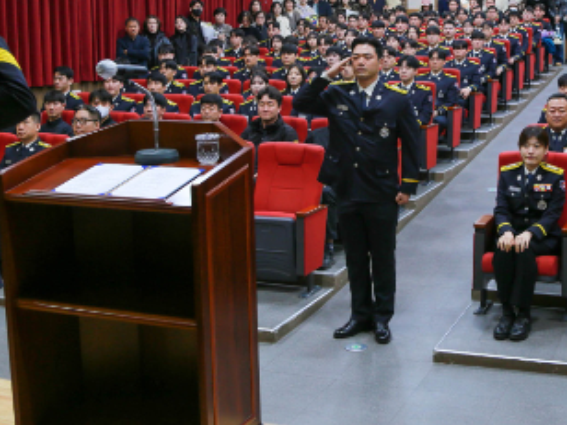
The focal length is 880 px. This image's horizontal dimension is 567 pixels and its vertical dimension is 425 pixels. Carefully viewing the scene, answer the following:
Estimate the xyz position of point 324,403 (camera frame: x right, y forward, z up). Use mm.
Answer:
(167, 3502, -753)

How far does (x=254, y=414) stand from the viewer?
106 inches

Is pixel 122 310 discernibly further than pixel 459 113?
No

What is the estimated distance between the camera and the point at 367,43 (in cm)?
399

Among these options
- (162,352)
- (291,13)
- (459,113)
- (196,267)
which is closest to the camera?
(196,267)

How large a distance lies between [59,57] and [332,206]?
216 inches

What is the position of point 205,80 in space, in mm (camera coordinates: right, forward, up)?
(-621, 7071, 1065)

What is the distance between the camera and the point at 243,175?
2503 mm

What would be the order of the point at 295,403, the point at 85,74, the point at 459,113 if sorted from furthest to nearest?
the point at 85,74
the point at 459,113
the point at 295,403

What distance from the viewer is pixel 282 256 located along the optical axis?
4.72m

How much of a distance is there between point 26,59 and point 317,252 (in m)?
5.52

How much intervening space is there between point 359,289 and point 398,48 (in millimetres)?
5540

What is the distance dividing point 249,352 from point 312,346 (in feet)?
5.20

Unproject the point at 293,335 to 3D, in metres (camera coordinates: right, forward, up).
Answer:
(0.05, 4.30, -0.60)

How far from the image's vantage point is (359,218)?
13.3 ft

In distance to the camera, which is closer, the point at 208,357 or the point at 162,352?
the point at 208,357

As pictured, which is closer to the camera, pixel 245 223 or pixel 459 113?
pixel 245 223

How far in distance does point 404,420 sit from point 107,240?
134 centimetres

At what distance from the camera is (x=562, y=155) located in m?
4.49

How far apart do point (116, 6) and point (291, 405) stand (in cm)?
815

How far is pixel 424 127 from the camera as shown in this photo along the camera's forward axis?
6.50 metres

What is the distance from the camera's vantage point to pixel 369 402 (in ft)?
11.5

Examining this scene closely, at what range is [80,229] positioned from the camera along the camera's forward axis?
2.75 m
